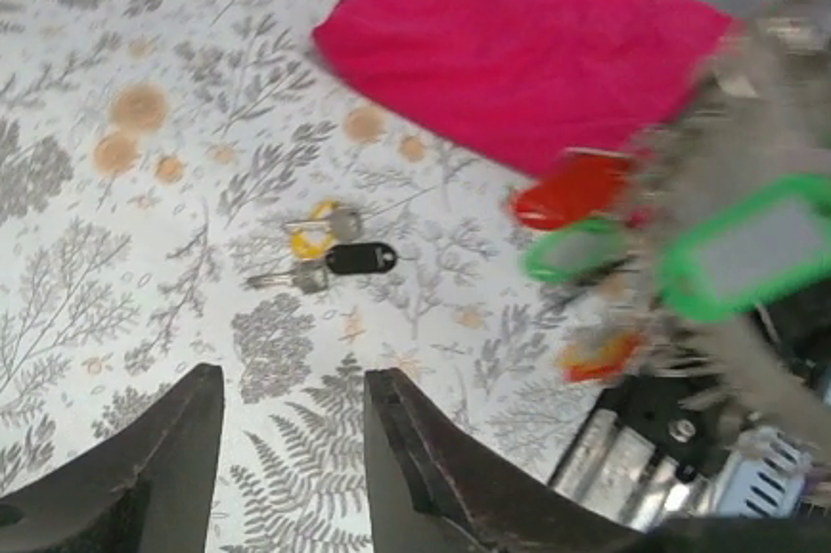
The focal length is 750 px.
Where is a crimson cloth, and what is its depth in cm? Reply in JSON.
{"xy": [475, 27], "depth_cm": 56.9}
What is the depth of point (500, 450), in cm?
45.8
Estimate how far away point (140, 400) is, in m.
0.448
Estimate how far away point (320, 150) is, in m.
0.529
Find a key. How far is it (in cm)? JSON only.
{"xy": [347, 257], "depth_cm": 49.4}
